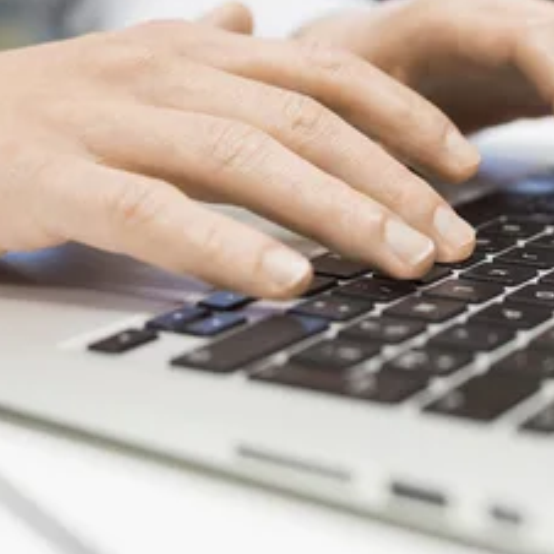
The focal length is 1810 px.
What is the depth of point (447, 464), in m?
0.339
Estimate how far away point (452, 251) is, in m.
0.475
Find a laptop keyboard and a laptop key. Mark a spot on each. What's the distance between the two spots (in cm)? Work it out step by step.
Laptop keyboard: at (501, 305), depth ≈ 42.8 cm
Laptop key: at (346, 383), depth ≈ 37.2 cm
Offset in the image plane ≈ 4.1 cm
Depth offset = 42.8 - 37.2 = 5.6 cm
Straight-line distance = √(offset in the image plane² + depth offset²) = √(4.1² + 5.6²) = 6.9 cm
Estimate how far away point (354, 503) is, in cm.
35.1
